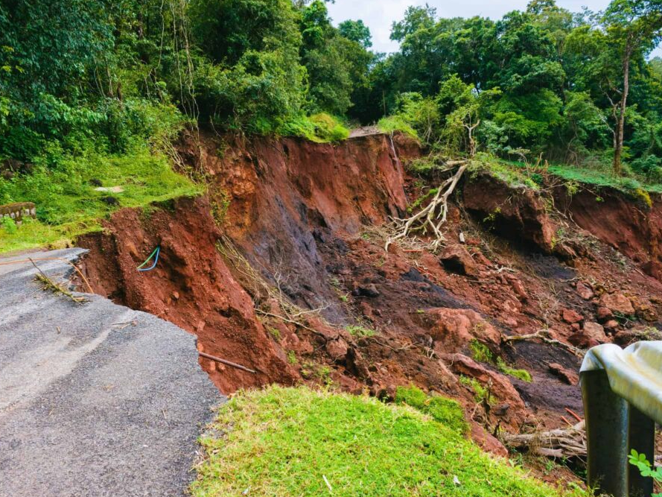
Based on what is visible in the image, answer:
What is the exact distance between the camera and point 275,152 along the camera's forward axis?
10191mm

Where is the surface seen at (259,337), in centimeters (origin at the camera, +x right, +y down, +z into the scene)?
(-97, 120, 529)

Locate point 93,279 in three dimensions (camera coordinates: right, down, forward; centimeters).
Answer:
(-270, 35, 444)

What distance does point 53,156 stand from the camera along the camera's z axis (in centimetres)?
645

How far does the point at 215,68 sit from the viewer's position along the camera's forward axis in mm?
8741

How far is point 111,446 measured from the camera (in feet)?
7.31

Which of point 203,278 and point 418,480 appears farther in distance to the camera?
point 203,278

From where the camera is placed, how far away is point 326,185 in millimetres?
11924

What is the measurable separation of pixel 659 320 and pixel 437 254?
6.36m

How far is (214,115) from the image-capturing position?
8.75 meters

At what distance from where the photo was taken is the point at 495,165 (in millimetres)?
14457

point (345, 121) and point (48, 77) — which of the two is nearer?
point (48, 77)

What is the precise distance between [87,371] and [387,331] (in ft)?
19.3

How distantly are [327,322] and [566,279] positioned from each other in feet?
29.8

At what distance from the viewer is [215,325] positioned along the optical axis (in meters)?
5.25

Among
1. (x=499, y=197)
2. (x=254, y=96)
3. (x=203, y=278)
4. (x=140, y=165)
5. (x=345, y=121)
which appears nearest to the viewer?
(x=203, y=278)

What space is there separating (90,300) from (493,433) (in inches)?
191

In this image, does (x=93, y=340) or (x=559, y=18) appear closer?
(x=93, y=340)

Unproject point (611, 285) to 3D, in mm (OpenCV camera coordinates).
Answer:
(9054, 1198, 12433)

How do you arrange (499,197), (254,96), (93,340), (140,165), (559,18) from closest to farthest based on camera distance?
(93,340), (140,165), (254,96), (499,197), (559,18)

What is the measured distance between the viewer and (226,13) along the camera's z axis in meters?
9.99

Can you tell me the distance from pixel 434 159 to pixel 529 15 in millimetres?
10817

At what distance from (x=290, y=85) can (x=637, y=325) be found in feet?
36.6
